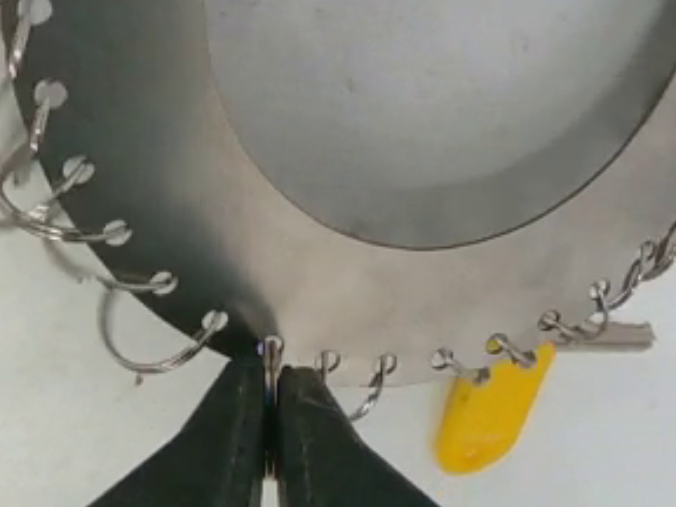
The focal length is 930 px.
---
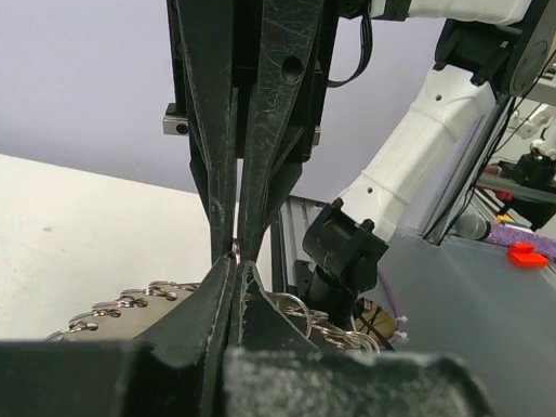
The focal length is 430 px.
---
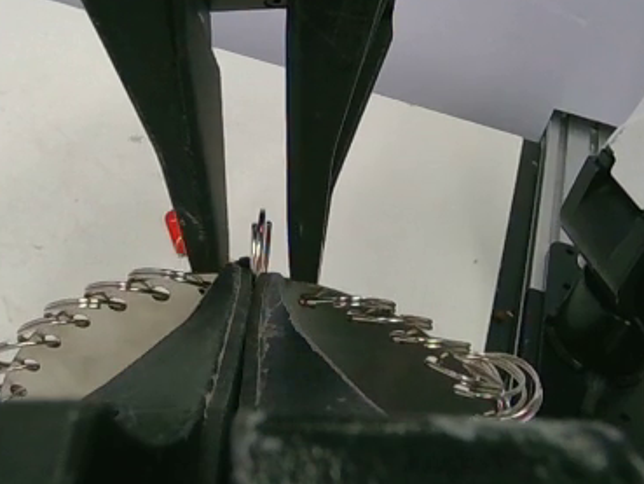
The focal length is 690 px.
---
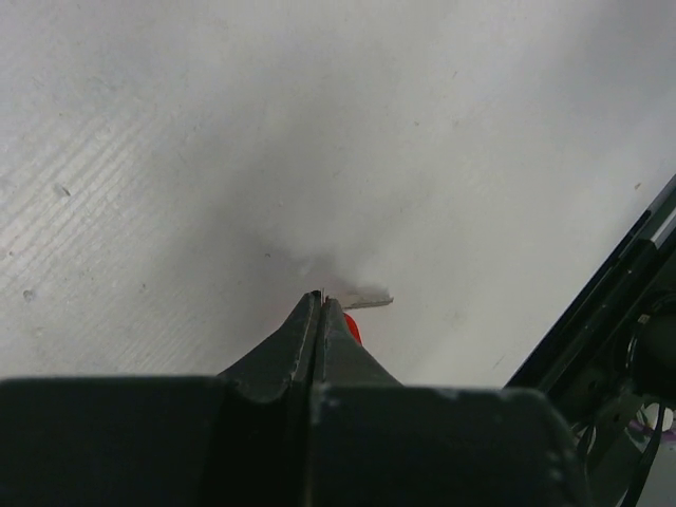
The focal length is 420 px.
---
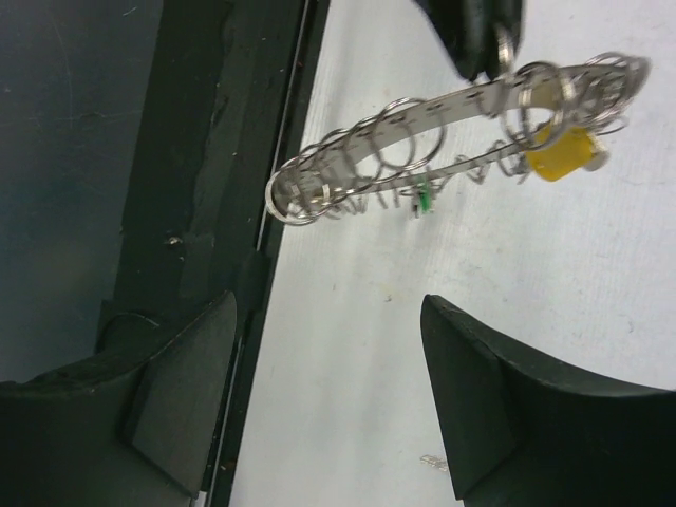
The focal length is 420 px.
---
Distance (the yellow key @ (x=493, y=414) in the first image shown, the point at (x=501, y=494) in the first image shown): 0.041 m
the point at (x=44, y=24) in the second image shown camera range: 0.655 m
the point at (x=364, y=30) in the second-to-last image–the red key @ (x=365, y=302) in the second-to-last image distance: 0.115 m
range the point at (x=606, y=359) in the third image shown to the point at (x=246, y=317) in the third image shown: 0.390 m
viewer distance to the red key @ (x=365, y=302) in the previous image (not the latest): 0.191 m
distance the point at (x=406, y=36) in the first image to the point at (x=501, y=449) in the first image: 0.115 m
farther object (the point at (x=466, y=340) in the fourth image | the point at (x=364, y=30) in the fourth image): the point at (x=466, y=340) in the fourth image
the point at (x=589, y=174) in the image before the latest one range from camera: 0.228 m
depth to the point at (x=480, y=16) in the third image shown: 0.660 m
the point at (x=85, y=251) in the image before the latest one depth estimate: 0.147 m
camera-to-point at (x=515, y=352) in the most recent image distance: 0.092 m
